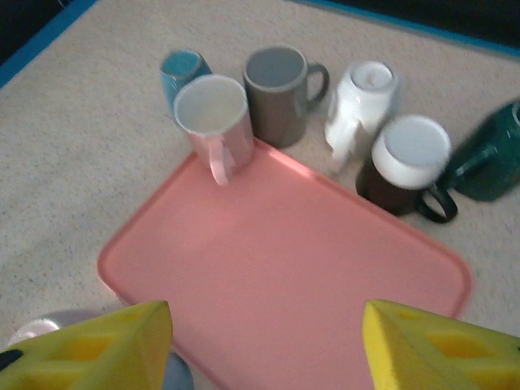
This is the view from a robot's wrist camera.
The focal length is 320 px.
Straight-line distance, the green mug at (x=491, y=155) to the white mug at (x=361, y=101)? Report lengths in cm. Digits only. 14.5
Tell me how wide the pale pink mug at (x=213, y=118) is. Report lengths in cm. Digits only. 7.3
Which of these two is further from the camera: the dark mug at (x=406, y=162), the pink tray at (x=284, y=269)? pink tray
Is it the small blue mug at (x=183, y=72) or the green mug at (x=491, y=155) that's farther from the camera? small blue mug
